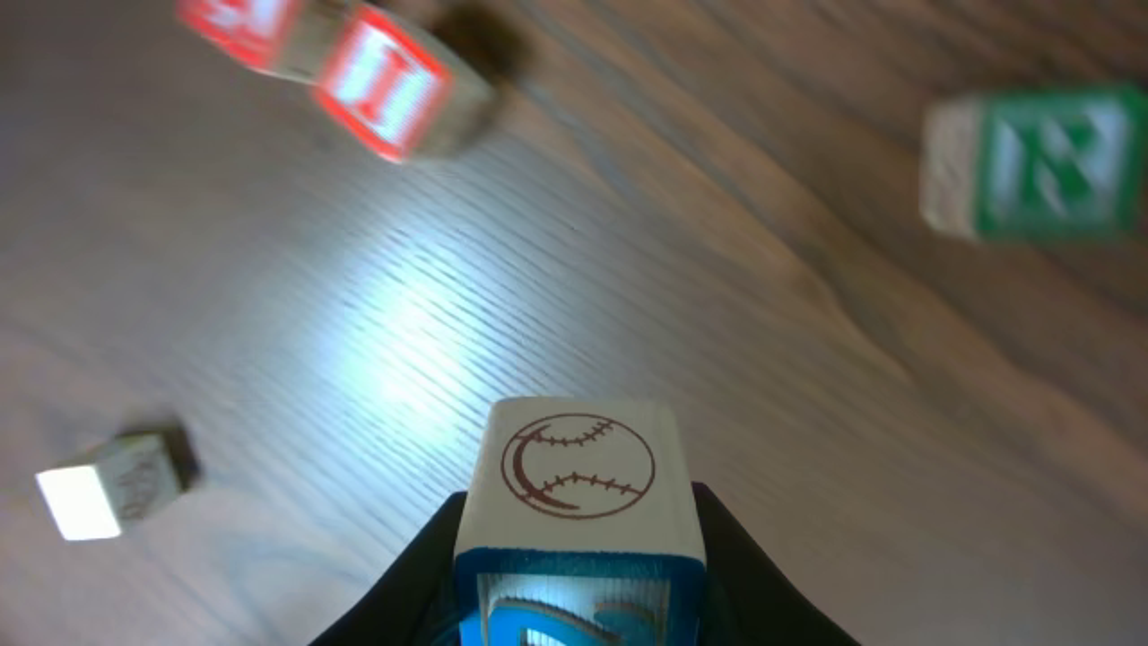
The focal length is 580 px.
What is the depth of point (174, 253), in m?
0.221
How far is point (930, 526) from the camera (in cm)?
18.0
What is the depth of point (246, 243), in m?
0.212
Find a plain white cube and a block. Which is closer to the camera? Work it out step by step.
Plain white cube: pixel (104, 490), depth ~ 22.0 cm
Block: pixel (1034, 155), depth ~ 12.4 cm
Comparison: 12.4 < 22.0
Closer to the camera: block
